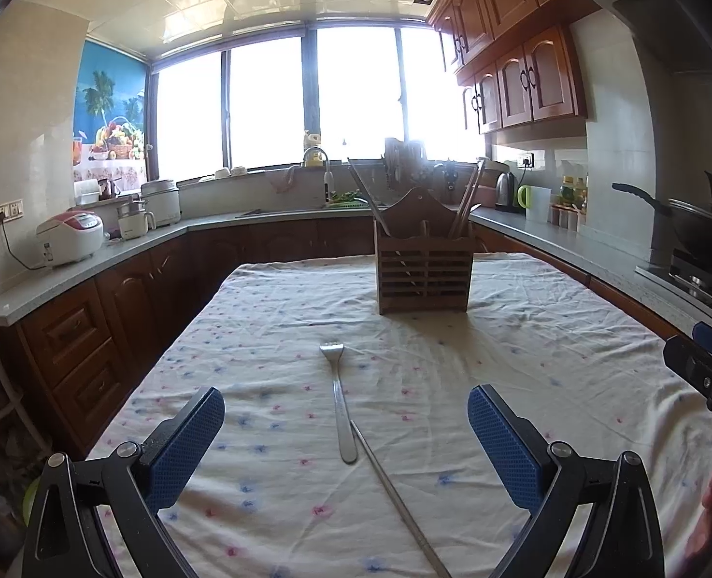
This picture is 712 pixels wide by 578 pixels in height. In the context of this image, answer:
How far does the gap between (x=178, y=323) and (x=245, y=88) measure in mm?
1770

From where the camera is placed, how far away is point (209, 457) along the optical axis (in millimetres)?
194

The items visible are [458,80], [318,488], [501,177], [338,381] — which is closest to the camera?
[318,488]

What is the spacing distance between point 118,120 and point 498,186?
2.540 metres

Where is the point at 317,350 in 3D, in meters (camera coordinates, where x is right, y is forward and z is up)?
(-0.046, 0.351, -0.074)

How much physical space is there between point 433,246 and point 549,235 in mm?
675

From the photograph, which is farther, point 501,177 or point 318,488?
point 501,177

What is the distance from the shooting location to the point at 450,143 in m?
1.941

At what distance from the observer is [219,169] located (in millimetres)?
1855

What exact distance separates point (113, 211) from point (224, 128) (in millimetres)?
1033

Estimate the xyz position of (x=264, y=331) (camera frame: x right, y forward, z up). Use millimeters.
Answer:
(-127, 398, -59)

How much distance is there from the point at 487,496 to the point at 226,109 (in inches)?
97.49

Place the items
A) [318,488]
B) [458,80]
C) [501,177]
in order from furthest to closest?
[458,80] > [501,177] > [318,488]

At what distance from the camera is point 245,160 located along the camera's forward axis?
1.980 m

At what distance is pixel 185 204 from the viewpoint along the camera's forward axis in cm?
186.7

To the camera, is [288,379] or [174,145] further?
[174,145]

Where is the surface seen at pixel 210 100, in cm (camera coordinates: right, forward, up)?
(-109.5, 176.9, 147.6)

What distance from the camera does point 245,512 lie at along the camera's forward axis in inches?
5.93

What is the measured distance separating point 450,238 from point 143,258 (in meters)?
1.188

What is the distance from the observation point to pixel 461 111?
1.726m

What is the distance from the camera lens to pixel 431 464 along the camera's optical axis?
194 mm

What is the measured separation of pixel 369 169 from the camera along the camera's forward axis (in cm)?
181.0

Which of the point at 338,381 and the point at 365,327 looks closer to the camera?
the point at 338,381
